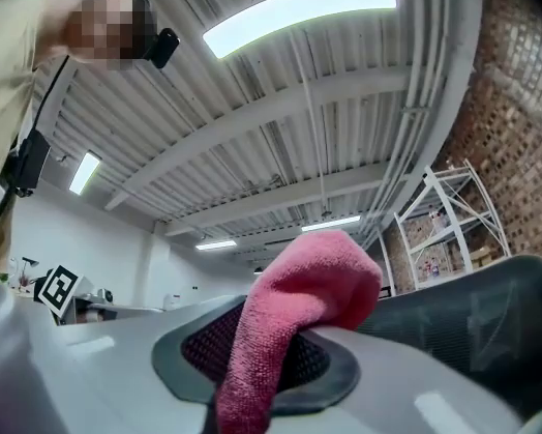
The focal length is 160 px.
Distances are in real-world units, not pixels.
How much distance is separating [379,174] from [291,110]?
1848 millimetres

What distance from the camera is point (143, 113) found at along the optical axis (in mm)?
1293

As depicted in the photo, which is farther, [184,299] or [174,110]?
[184,299]

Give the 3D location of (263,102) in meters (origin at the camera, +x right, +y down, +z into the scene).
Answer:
(-0.063, -1.149, 1.364)

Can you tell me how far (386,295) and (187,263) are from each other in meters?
5.511

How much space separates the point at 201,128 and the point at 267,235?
3.412m

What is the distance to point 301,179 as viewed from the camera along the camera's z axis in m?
2.664

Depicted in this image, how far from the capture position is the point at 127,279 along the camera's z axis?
96.33 inches

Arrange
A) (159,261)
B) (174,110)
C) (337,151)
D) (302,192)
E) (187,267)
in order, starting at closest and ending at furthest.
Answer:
(174,110)
(337,151)
(302,192)
(159,261)
(187,267)

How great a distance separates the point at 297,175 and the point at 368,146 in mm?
1211

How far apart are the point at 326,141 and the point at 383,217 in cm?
271.2

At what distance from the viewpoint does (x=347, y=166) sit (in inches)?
96.00

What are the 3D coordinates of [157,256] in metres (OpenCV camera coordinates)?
(-2.728, 0.941, 3.153)

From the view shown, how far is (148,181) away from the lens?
1859 mm

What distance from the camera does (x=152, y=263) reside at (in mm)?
2978

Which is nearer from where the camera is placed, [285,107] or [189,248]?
[285,107]

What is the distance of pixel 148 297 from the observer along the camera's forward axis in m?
2.641

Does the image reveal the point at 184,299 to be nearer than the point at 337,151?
No

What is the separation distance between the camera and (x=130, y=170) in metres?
1.940

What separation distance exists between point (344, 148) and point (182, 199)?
9.903 feet

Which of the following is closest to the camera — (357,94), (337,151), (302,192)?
(357,94)

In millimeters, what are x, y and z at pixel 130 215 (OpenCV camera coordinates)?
(-3202, -50, 2799)

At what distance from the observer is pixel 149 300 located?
2.639 m
